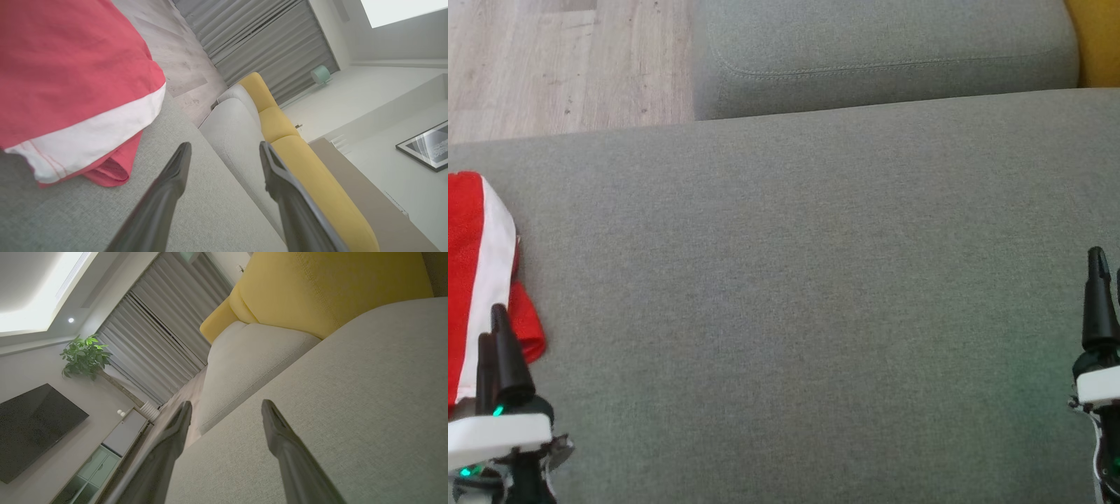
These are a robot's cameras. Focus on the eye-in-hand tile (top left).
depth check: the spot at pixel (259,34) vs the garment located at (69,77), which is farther spot at pixel (259,34)
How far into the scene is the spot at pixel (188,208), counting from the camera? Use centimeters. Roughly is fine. 24
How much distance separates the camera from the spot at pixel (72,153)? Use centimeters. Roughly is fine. 13
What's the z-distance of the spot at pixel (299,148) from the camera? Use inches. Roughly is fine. 56
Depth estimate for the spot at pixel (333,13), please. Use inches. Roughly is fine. 113
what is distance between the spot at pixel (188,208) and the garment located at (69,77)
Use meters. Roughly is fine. 0.20
